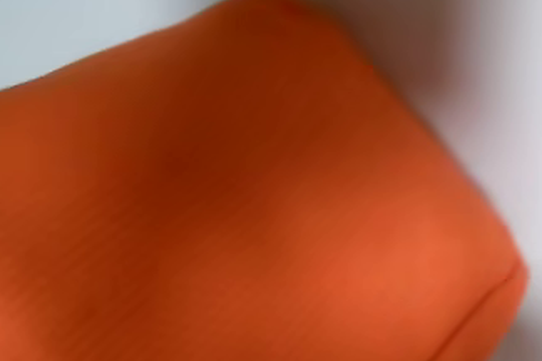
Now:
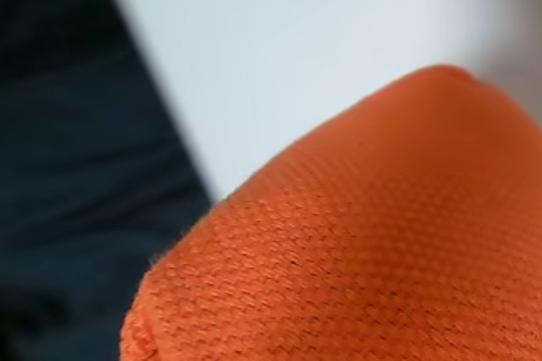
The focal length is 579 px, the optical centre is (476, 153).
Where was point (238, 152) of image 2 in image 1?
out of view
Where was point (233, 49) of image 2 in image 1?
out of view
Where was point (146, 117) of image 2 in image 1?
out of view
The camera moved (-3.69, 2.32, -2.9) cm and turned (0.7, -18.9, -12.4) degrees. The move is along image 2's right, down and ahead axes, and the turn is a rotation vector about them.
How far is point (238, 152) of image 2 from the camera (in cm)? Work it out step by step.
In image 1: out of view, so can't triangulate
Estimated depth ≈ 21.2 cm
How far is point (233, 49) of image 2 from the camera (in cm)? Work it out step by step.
In image 1: out of view, so can't triangulate
Estimated depth ≈ 19.1 cm
